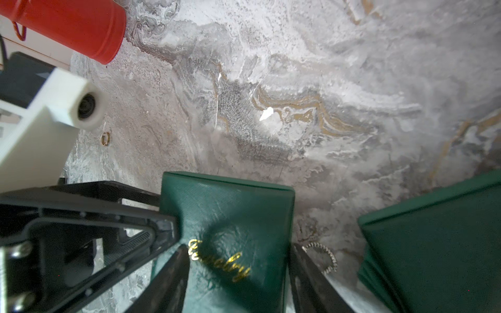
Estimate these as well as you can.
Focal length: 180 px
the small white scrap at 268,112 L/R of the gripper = right
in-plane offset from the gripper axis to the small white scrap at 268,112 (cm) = 2 to the right; 5 up
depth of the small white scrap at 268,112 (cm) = 14
